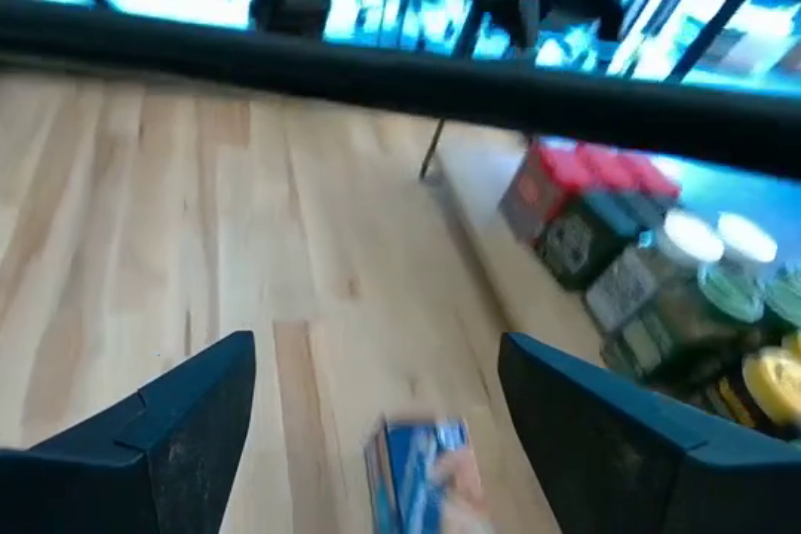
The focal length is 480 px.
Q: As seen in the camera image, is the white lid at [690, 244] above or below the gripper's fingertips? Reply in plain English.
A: The white lid at [690, 244] appears above the gripper's fingertips in the camera image.
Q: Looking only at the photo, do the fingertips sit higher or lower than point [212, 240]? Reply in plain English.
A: In the photo, the fingertips appear lower than point [212, 240].
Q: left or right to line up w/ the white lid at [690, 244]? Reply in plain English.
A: Easy: right.
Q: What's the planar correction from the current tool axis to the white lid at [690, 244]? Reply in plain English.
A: Shift 0.250 m right and 0.049 m down.
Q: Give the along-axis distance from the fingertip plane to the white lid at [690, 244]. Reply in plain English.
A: The white lid at [690, 244]: 0.238 m.
